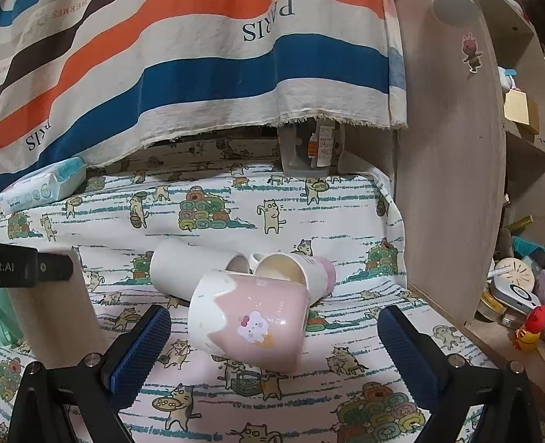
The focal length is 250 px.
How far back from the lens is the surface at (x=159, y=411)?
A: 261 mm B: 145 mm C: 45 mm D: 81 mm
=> B
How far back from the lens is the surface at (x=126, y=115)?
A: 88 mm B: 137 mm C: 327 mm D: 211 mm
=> C
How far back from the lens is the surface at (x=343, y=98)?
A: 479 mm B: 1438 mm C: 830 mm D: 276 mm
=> D
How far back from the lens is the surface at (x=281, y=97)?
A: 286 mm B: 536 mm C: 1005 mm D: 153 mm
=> A
